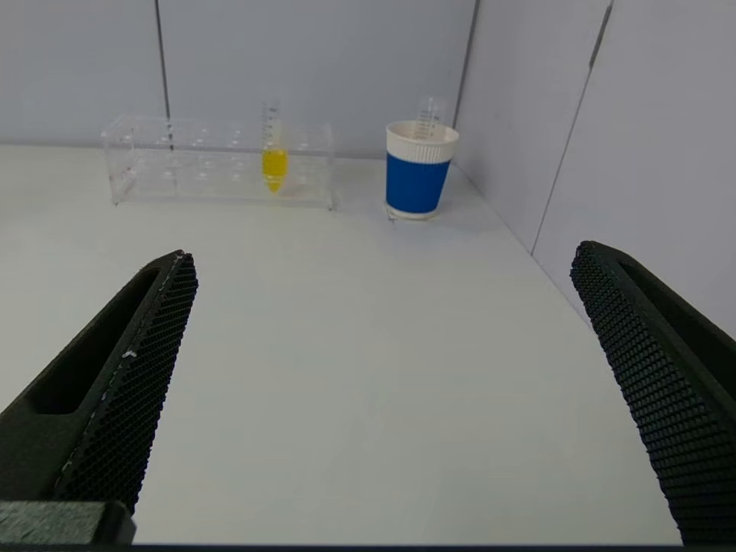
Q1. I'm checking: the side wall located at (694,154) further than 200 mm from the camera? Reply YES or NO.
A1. YES.

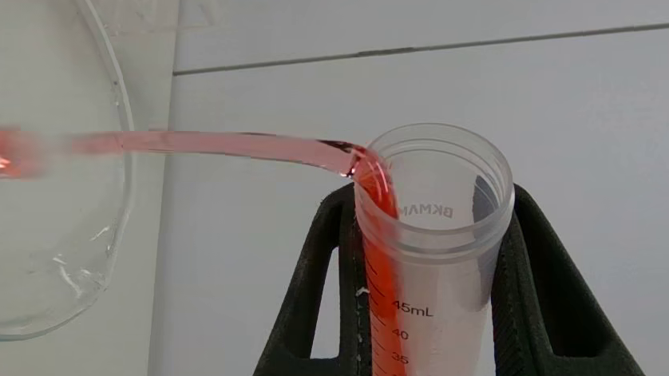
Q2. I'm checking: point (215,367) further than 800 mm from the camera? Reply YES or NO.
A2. NO.

